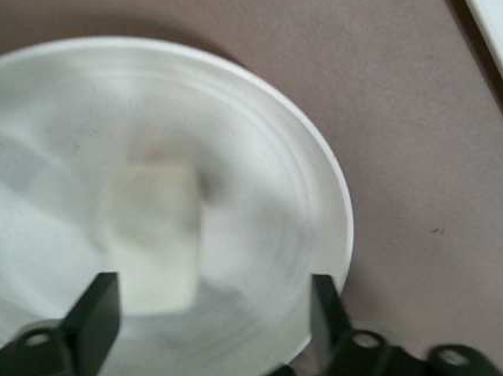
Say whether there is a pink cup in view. No, there is no pink cup in view.
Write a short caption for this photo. Blurry pale object in a white dish
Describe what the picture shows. A blurry, pale, roughly rectangular object sits in a round white dish on a brownish-grey surface, with two dark gripper fingers at the bottom edge.
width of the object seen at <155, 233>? 4.4 centimetres
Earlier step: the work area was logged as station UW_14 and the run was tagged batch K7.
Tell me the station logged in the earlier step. UW_14
